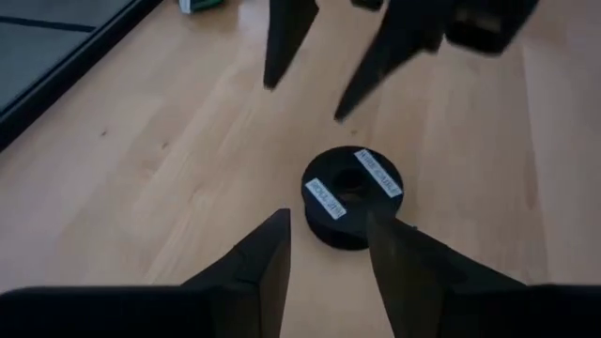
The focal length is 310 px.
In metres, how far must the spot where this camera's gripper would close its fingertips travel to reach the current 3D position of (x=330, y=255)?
0.11

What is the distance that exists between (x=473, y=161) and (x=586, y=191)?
77 mm

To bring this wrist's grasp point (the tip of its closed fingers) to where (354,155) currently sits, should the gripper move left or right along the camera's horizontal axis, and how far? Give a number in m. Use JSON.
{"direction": "right", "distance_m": 0.026}

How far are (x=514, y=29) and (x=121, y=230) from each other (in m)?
0.29

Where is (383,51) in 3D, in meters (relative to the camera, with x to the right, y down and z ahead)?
(0.044, -0.066, 0.165)

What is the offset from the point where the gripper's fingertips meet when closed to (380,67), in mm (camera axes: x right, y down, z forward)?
(33, -77, 58)

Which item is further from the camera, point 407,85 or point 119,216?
point 407,85

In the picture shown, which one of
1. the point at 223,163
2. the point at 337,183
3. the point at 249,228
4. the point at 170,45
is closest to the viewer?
the point at 337,183

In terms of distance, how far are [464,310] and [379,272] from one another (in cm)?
3.9

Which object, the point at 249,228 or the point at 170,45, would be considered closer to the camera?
the point at 249,228

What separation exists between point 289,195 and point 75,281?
16.4 centimetres

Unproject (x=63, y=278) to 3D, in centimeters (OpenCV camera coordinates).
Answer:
(-17.1, 7.7, 21.5)

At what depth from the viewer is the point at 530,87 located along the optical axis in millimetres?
285

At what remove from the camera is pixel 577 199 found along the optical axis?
0.22 meters

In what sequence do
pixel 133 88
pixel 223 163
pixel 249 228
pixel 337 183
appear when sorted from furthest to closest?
pixel 133 88 → pixel 223 163 → pixel 249 228 → pixel 337 183

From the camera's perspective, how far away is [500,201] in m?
0.22

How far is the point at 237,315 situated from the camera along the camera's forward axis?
4.6 centimetres

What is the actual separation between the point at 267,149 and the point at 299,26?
10.6cm

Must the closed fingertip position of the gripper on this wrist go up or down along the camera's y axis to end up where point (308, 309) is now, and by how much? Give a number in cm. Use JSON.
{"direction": "down", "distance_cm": 6.8}

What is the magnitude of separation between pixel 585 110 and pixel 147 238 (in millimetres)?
381

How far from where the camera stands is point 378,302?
0.623ft

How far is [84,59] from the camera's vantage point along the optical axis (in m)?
0.35

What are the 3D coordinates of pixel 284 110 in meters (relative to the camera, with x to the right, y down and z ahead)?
(-0.018, -0.059, 0.294)

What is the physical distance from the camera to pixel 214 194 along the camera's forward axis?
0.25 metres

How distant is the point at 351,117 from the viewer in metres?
0.28

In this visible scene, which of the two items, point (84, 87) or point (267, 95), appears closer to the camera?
point (267, 95)

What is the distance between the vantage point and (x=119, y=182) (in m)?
0.26
